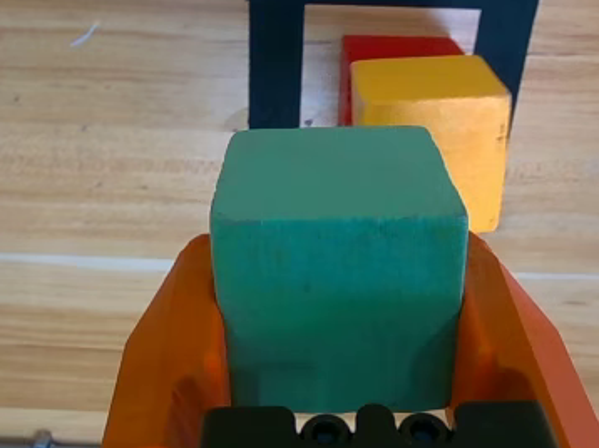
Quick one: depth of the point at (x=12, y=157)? about 25.9 cm
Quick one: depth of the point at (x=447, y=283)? about 10.9 cm
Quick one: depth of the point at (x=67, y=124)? about 25.3 cm
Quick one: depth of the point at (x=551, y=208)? about 27.2 cm
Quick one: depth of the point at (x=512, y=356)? about 9.9 cm
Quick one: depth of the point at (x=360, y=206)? about 10.6 cm
